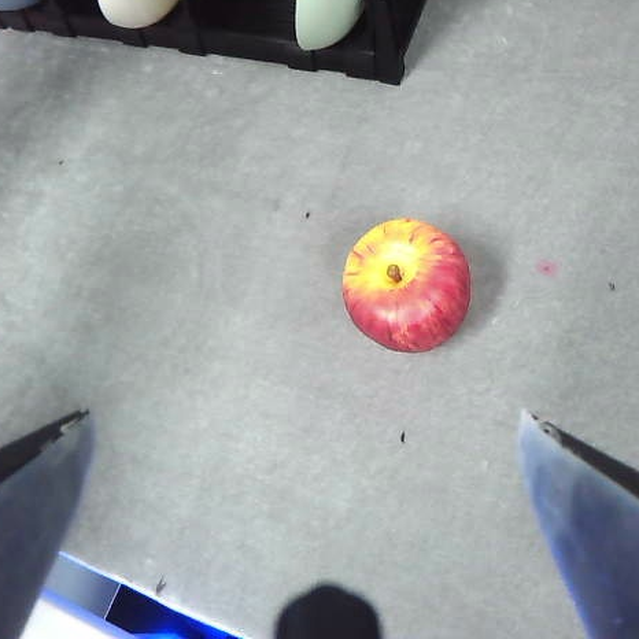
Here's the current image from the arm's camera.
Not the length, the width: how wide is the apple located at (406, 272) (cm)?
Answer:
6.7cm
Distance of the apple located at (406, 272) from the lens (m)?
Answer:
0.332m
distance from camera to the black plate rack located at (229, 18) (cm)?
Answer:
49.2cm
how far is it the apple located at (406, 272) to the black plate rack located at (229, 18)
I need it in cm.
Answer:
29.0cm
